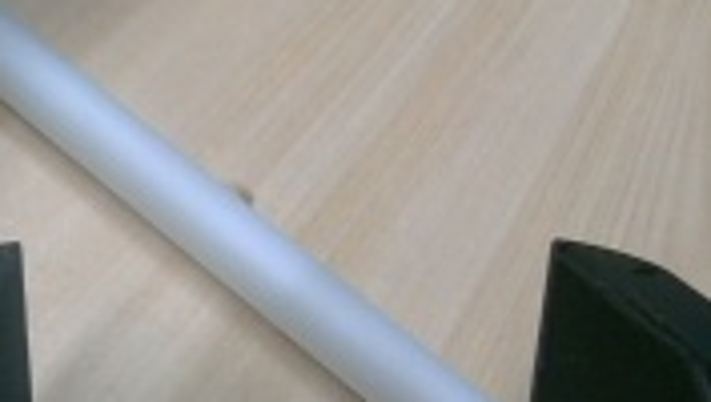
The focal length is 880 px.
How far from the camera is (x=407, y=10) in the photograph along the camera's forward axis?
0.650 feet

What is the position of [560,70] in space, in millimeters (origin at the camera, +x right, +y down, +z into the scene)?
(44, -28, 204)

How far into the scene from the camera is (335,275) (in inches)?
5.62

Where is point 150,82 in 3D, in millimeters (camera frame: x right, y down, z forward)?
(-38, -22, 160)

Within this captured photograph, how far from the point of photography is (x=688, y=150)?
204 millimetres

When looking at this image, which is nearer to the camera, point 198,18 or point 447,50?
point 198,18

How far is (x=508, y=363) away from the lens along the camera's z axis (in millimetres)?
154

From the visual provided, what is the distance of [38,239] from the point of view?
0.437ft

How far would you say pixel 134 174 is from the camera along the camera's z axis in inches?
5.55

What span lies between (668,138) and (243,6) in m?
0.096

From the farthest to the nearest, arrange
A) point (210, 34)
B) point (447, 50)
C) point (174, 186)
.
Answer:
point (447, 50)
point (210, 34)
point (174, 186)

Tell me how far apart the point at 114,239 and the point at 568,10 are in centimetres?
12.9

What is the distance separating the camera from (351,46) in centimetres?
18.5

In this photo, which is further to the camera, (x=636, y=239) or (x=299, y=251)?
(x=636, y=239)

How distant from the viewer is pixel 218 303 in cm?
13.9

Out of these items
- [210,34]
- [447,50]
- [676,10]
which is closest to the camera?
[210,34]

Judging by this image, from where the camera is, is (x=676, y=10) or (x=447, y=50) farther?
(x=676, y=10)

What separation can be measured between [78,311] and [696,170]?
13.6cm

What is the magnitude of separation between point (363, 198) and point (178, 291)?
41 mm

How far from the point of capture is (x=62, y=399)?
0.120 m

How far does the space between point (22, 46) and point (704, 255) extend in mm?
137

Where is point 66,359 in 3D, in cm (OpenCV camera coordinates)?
(-4.3, 2.4, 12.4)

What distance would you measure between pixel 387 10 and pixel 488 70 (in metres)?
0.025
